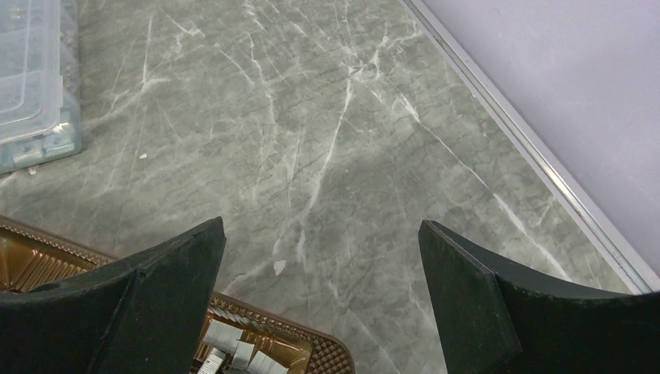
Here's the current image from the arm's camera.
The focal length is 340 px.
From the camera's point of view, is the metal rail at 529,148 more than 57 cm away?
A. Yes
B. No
B.
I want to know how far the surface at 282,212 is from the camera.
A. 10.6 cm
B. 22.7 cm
B.
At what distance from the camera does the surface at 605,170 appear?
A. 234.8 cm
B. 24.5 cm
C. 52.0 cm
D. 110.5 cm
B.
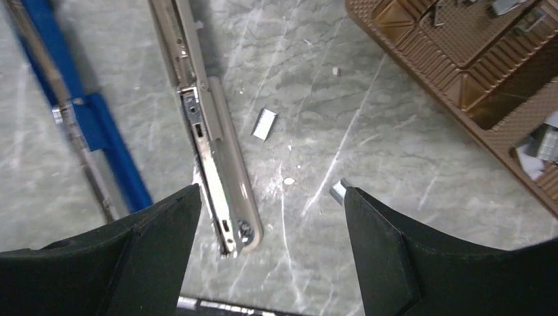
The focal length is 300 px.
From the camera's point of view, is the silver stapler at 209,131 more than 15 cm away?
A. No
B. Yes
B.
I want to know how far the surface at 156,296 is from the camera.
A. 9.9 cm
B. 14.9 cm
A.
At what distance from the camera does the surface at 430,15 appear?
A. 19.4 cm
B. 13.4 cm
A.
